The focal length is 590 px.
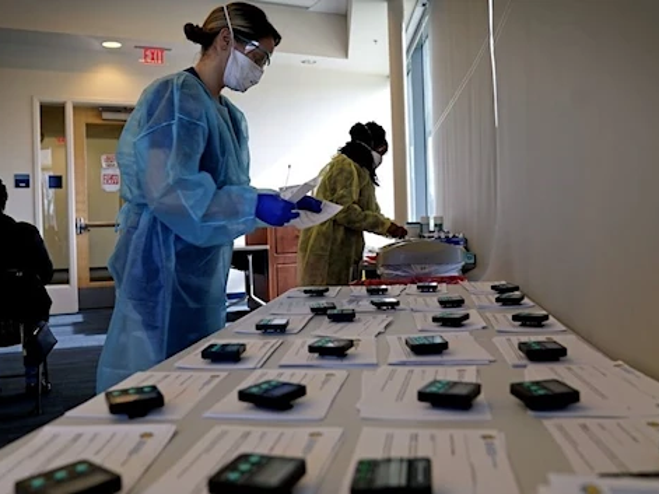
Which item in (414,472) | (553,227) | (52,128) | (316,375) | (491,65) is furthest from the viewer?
(52,128)

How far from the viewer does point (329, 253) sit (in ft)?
8.68

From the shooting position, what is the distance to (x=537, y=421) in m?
0.56

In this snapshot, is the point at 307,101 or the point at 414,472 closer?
the point at 414,472

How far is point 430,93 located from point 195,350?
10.4 feet

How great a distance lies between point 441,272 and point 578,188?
3.96 ft

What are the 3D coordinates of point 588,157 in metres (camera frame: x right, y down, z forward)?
(0.44, -0.15, 0.99)

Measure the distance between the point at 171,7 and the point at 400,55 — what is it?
7.65ft

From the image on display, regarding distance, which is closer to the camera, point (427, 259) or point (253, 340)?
point (253, 340)

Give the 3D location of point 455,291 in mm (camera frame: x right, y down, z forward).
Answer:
(341, 121, 1591)

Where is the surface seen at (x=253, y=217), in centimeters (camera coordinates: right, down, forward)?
(-17, -7, 135)

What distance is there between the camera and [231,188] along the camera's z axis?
134 centimetres

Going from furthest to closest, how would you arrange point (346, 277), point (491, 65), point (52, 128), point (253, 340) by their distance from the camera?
point (52, 128), point (346, 277), point (491, 65), point (253, 340)

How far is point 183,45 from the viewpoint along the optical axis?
542 cm

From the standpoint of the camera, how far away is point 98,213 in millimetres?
6124

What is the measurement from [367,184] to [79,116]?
4.19m

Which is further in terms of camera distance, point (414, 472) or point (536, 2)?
point (536, 2)

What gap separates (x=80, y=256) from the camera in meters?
5.87

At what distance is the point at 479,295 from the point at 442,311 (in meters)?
0.25

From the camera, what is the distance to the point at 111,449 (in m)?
0.53

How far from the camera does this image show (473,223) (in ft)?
7.92

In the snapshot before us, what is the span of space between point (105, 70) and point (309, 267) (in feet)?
13.8

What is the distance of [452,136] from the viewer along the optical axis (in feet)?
9.31
